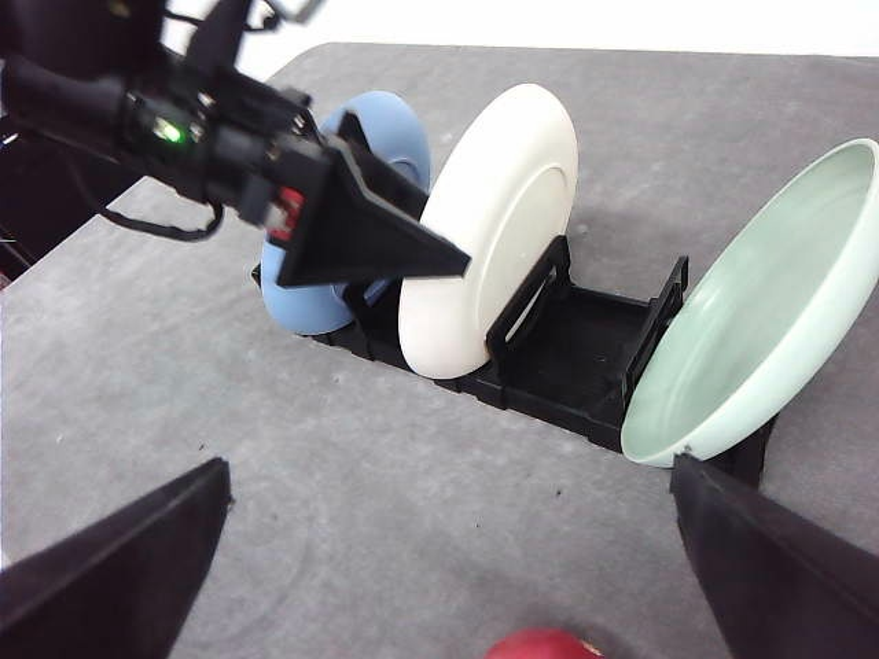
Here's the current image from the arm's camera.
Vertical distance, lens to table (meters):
0.372
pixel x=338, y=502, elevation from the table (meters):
0.000
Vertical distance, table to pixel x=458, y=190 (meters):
0.185
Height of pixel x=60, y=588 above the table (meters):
0.315
